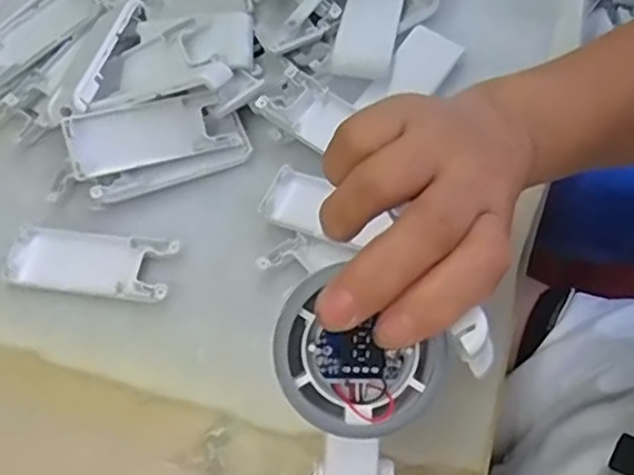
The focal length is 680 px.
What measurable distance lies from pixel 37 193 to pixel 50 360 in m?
0.115

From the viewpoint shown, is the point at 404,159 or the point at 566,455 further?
the point at 566,455

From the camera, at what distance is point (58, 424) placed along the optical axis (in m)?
0.383

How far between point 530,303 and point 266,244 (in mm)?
239

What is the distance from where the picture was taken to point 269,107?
0.439 meters

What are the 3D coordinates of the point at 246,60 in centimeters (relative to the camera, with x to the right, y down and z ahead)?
(-4.8, -12.1, 46.1)

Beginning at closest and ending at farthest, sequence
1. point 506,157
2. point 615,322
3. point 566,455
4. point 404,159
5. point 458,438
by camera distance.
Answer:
1. point 404,159
2. point 506,157
3. point 458,438
4. point 566,455
5. point 615,322

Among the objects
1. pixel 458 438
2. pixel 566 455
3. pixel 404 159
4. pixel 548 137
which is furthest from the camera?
pixel 566 455

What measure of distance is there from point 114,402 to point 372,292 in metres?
0.231

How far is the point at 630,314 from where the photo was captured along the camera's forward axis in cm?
49.9

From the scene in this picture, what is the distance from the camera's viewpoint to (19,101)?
1.550ft

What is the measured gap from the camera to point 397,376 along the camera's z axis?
229mm

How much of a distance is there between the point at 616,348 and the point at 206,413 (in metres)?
0.284

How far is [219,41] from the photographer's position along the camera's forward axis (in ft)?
1.504

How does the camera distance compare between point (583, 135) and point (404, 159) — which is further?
point (583, 135)

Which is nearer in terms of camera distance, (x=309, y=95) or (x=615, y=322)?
(x=309, y=95)

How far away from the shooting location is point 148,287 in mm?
403

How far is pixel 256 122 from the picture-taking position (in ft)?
1.492

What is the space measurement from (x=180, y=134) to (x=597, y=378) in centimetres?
32.3

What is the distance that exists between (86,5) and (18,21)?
52 mm

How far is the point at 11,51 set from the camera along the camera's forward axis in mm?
488

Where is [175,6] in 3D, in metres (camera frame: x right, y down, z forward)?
(-0.104, -0.170, 0.494)

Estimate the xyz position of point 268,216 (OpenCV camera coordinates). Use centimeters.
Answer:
(-3.0, -1.3, 41.2)
